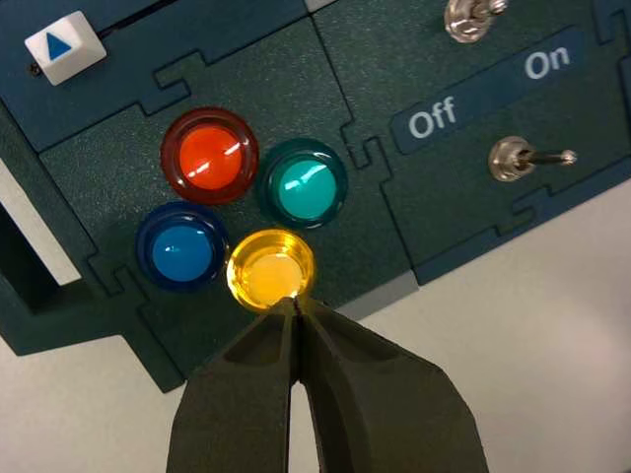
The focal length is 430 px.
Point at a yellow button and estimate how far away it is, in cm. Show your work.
Location: (270, 269)
Opposite edges: (227, 285), (312, 251)
Apparent size = sqrt((312 - 227)^2 + (285 - 251)^2) = 92 px
Real size ≈ 3.3 cm
Distance from the camera = focal length * real size / apparent size = 430 * 3.3 / 92 = 15.4 cm
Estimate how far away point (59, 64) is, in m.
0.121
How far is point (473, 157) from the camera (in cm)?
15.9
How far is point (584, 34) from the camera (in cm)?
15.3
